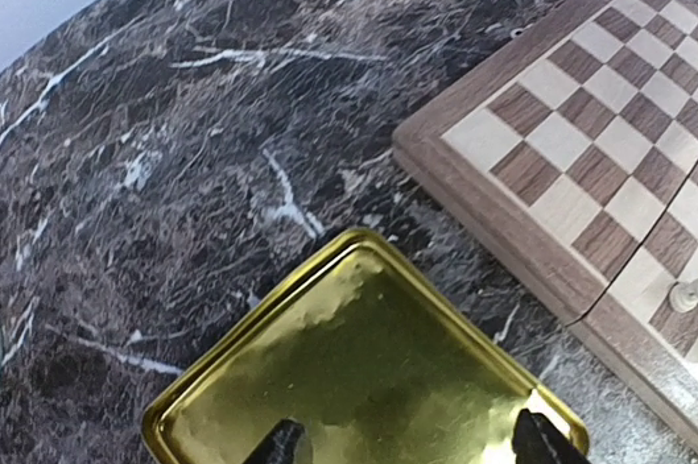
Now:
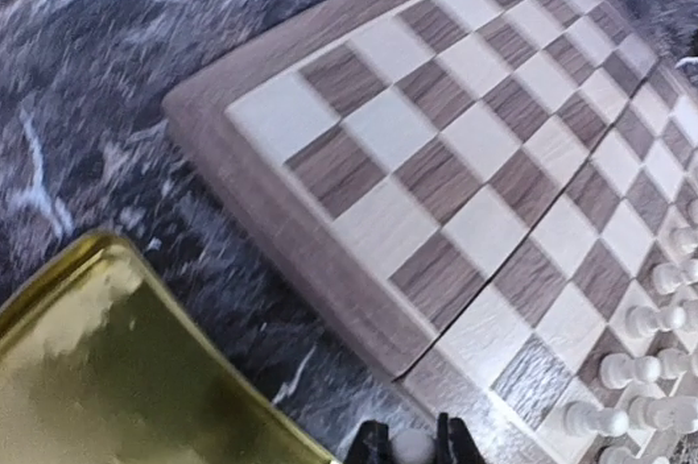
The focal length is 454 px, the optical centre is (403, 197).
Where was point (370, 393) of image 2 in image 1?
[559, 337]
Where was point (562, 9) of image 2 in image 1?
[669, 34]
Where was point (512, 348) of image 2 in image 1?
[662, 293]
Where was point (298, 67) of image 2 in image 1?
[487, 103]
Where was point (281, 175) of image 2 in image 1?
[489, 179]
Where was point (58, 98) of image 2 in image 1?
[295, 140]
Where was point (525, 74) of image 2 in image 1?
[650, 90]
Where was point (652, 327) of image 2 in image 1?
out of view
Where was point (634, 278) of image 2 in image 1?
out of view
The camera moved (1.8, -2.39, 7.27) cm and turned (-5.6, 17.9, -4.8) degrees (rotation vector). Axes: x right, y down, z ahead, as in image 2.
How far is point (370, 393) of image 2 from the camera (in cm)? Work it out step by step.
In image 1: (559, 337)
Lens distortion: too large to triangulate
Depth ≈ 17.3 cm
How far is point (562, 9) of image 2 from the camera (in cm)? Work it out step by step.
In image 1: (669, 34)
Lens distortion: too large to triangulate
Depth ≈ 25.8 cm
